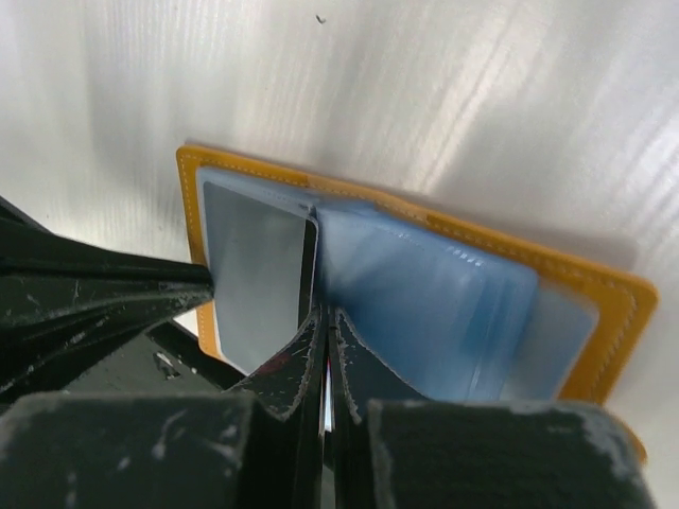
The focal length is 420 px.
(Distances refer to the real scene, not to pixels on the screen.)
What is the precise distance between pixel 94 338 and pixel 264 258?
7.5 centimetres

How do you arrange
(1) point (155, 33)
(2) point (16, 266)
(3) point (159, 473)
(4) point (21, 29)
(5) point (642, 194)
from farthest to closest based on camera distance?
(4) point (21, 29), (1) point (155, 33), (2) point (16, 266), (5) point (642, 194), (3) point (159, 473)

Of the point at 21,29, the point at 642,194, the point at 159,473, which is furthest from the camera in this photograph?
the point at 21,29

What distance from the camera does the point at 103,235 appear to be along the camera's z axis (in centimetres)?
21.4

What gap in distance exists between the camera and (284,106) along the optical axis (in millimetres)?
135

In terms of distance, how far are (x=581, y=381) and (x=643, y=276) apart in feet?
0.12

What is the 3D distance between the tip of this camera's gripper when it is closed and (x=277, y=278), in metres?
0.03

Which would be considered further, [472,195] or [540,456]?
[472,195]

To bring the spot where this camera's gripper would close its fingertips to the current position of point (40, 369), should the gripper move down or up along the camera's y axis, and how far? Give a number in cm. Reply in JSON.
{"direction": "down", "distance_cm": 2.2}

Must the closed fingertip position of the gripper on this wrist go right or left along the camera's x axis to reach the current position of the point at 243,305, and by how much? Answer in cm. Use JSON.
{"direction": "left", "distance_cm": 3.6}

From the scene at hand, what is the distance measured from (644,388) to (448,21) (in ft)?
0.37

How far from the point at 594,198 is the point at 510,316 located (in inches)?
1.49

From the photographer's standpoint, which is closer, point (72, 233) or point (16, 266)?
point (16, 266)

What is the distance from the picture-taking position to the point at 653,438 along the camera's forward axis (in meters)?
0.12

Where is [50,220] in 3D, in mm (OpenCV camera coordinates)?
(-164, -22, 233)

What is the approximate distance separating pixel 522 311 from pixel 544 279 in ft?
0.04

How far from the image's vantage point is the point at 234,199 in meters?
0.15

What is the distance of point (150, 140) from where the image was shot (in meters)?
0.17

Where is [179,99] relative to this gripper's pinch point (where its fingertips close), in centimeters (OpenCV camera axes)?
(-5.6, -7.9, 0.5)

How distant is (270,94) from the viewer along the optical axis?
13.5 cm

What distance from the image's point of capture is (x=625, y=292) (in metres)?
0.11

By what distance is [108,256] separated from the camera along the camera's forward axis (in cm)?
14.7

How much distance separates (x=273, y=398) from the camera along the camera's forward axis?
0.236ft

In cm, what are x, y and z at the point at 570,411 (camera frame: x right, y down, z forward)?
(1.9, 1.2, 3.3)

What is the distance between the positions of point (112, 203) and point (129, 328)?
68mm

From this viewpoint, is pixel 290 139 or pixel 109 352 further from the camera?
pixel 109 352

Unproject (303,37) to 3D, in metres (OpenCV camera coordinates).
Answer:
(-0.010, -0.065, 0.122)
